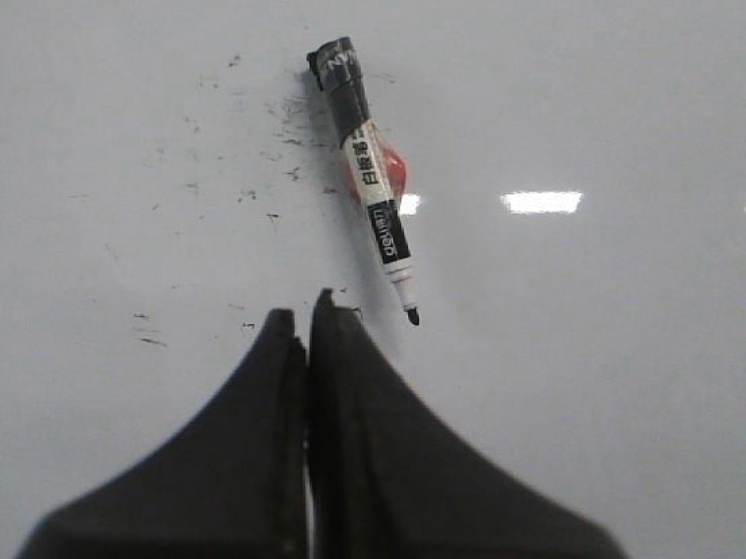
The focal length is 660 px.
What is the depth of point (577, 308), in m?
0.326
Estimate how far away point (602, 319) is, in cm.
32.5
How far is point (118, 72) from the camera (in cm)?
33.9
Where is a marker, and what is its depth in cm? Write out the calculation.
Pixel: (335, 69)
Edges: (327, 44), (418, 317)
Span in pixels = sqrt((418 - 327)^2 + (317 - 44)^2) = 288 px
Actual span ≈ 13.6 cm
Depth = focal length * actual span / span in pixels = 660 * 13.6 / 288 = 31.2 cm
